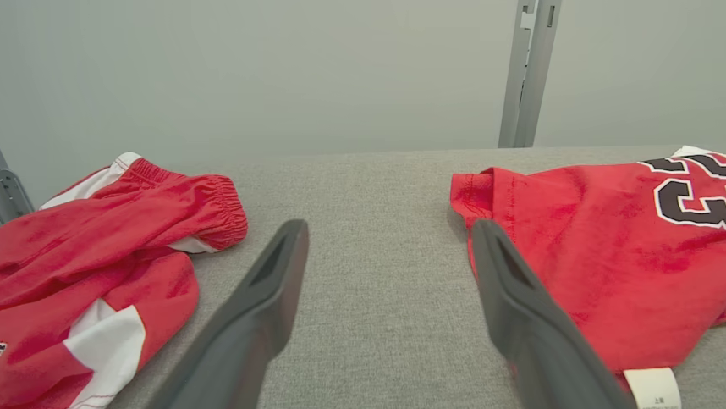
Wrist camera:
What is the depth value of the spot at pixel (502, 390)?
approximately 218mm
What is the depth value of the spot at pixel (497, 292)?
approximately 84mm
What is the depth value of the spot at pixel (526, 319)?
approximately 76mm
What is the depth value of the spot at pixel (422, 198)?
approximately 381mm
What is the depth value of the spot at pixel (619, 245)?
approximately 287mm
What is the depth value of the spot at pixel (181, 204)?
approximately 306mm
